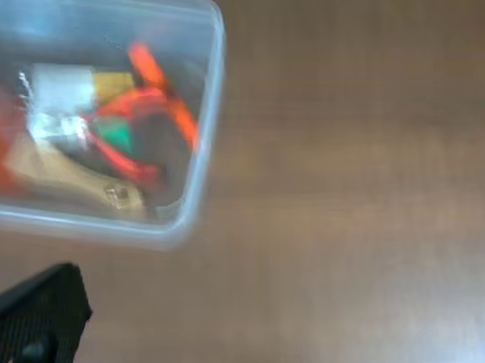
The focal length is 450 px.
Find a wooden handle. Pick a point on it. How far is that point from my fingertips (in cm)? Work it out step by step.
Where the fingertips would meet: pixel (294, 286), depth ≈ 9.5 cm
Wooden handle: pixel (37, 162), depth ≈ 39.8 cm
Forward = object depth - fingertip depth = 39.8 - 9.5 = 30.3 cm
Right of the fingertips ≈ -23.0 cm
Down from the fingertips ≈ 0.2 cm
Straight-line distance = √(forward² + right² + down²) = √(30.3² + (-23.0)² + 0.2²) = 38.0 cm
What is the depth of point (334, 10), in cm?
46.9
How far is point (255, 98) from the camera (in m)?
0.441
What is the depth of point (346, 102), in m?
0.442
